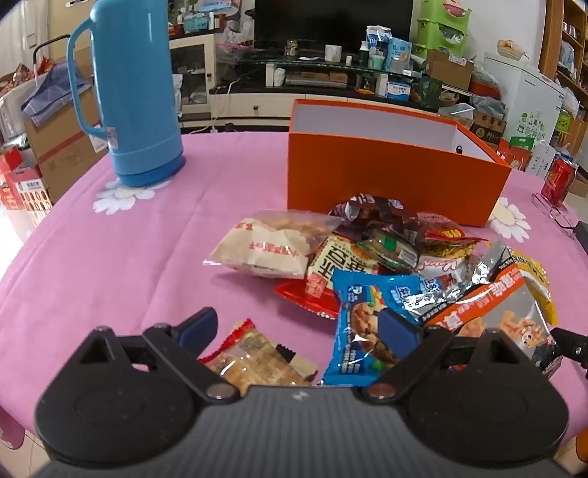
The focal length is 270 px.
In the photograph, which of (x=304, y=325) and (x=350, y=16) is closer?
(x=304, y=325)

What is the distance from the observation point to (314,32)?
1365 millimetres

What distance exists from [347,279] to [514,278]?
0.124 meters

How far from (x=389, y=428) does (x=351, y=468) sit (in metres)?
0.014

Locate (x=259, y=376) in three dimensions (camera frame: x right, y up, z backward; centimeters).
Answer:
(-2.5, -7.7, -14.6)

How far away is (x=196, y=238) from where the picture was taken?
0.295 metres

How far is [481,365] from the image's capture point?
2.42 inches

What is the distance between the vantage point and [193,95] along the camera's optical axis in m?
1.515

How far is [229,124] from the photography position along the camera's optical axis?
1.483 metres

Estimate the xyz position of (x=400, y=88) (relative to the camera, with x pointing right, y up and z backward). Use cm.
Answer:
(57.6, 92.1, -136.1)

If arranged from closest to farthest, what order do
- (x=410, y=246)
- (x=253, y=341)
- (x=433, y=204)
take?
1. (x=253, y=341)
2. (x=410, y=246)
3. (x=433, y=204)

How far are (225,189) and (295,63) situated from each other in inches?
54.48

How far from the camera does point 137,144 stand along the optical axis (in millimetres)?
331

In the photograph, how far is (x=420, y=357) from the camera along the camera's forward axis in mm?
74

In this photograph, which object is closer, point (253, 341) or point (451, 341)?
point (451, 341)

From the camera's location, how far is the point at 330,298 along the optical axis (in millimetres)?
206

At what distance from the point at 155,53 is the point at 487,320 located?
1.552 ft

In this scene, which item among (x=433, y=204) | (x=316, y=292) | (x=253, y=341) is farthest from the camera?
(x=433, y=204)

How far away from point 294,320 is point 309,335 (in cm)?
1.8

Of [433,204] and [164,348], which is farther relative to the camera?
[433,204]

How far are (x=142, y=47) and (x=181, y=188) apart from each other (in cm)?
22.6

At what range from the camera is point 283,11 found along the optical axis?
1276 millimetres

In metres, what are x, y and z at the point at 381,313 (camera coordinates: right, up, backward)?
(0.040, -0.035, -0.133)
